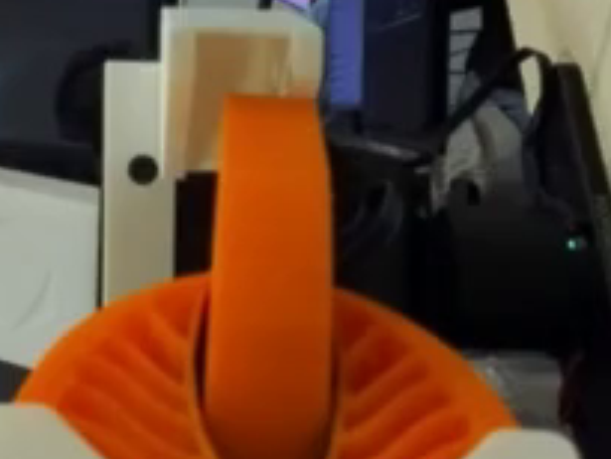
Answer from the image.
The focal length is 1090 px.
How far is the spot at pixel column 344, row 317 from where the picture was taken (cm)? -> 15.1 cm
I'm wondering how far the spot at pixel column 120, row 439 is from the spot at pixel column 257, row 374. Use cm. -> 1.9 cm
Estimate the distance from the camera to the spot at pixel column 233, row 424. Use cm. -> 13.7 cm
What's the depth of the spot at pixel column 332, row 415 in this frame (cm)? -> 13.8 cm
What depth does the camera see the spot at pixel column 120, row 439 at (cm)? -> 12.9 cm
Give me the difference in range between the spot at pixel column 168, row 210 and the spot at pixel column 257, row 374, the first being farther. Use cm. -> 14.1 cm
